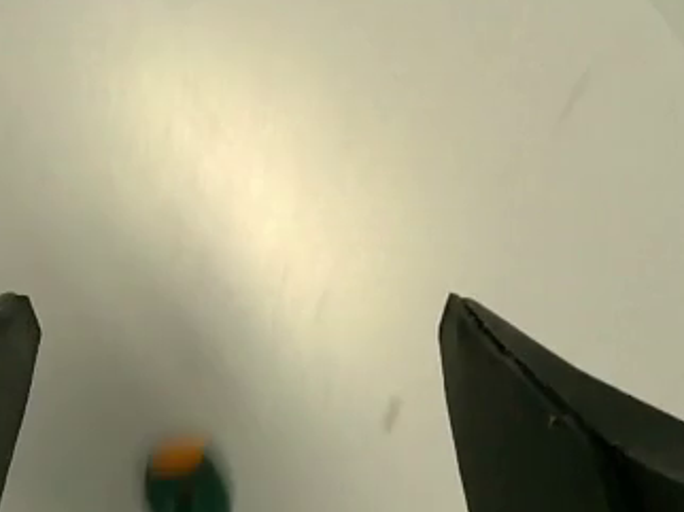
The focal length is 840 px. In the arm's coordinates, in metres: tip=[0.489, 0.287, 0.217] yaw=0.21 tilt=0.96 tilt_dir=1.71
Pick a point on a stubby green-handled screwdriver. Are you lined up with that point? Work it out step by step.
Stubby green-handled screwdriver: pixel (190, 504)
Going straight down, the gripper lands at: (208, 294)
Error right in the image ≈ -0.007 m
Error up in the image ≈ -0.079 m
Image right, in the arm's axes = (cos(yaw), sin(yaw)) = (cos(0.21), sin(0.21)) = (0.978, 0.208)
Image up, in the arm's axes = (-sin(yaw), cos(yaw)) = (-0.208, 0.978)
Move = error right · image right + error up · image up = -0.007 · (0.978, 0.208) + (-0.079) · (-0.208, 0.978) = (0.010, -0.079) m
Target = tip + move = (0.489, 0.287) + (0.010, -0.079) = (0.499, 0.208) m
Length of the move = √(0.010² + (-0.079)²) = 0.080 m
Lined up (within 0.02 m)? 0.080 ≥ 0.02, so no
